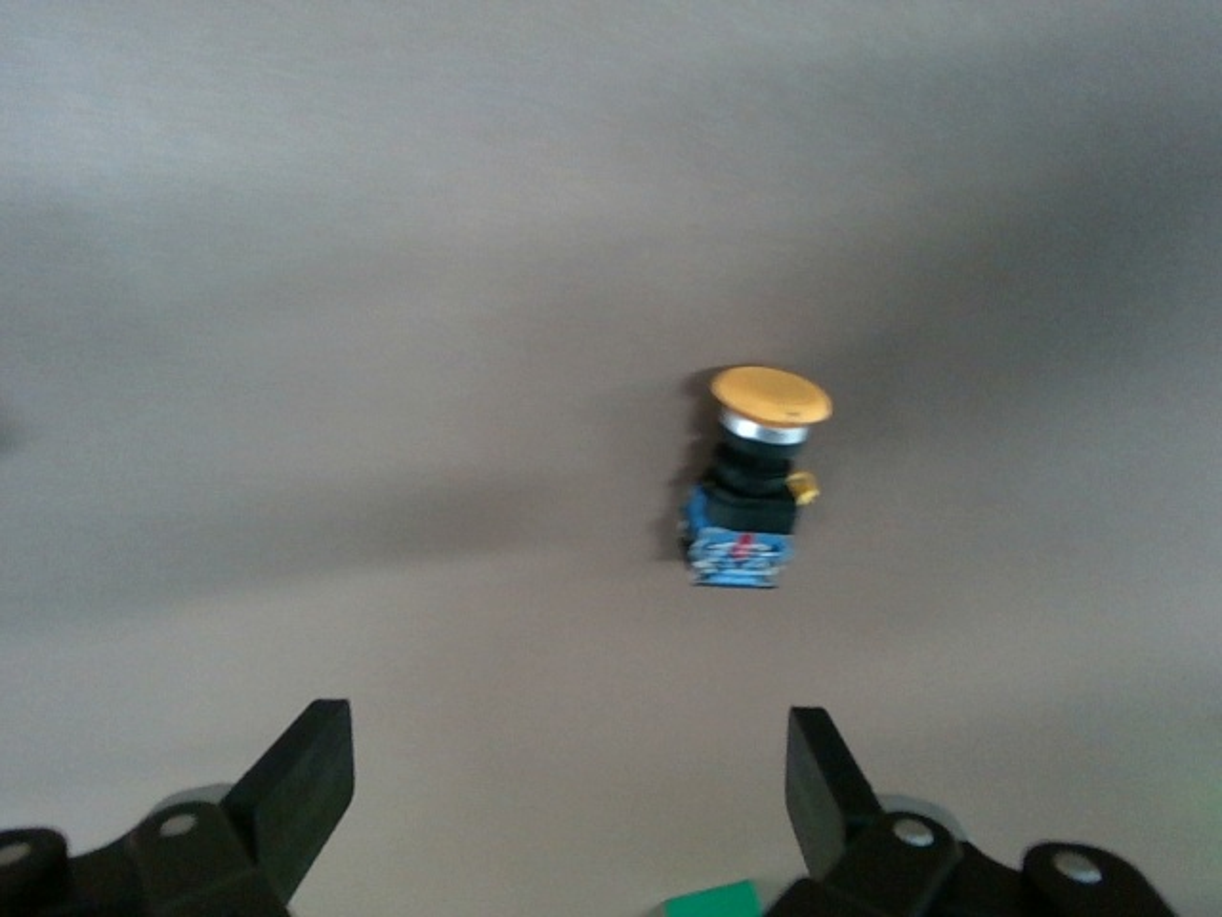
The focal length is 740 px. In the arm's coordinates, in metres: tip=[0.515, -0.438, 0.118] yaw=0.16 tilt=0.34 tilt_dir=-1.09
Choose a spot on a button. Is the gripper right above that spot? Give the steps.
Button: pixel (753, 480)
Going straight down, the gripper lands at: (551, 499)
Error right in the picture ~ 0.069 m
Error up in the picture ~ 0.016 m
Picture right, in the arm's axes = (cos(yaw), sin(yaw)) = (cos(0.16), sin(0.16)) = (0.987, 0.159)
Picture up, in the arm's axes = (-sin(yaw), cos(yaw)) = (-0.159, 0.987)
Move = error right * picture right + error up * picture up = 0.069 * (0.987, 0.159) + 0.016 * (-0.159, 0.987) = (0.066, 0.027) m
Goal = tip + move = (0.515, -0.438) + (0.066, 0.027) = (0.581, -0.411) m
Length of the move = sqrt(0.066**2 + 0.027**2) = 0.071 m
Lined up (within 0.02 m)? 0.071 >= 0.02, so no
